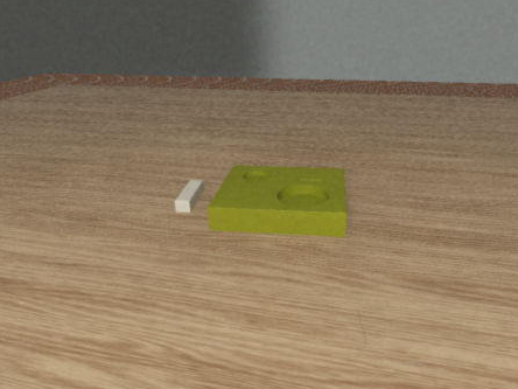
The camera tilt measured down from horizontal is 25 degrees.
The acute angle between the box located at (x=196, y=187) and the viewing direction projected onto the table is 9 degrees.
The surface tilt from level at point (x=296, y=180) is 3 degrees.
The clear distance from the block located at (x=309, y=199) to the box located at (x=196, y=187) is 28mm.
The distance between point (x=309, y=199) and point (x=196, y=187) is 122mm.
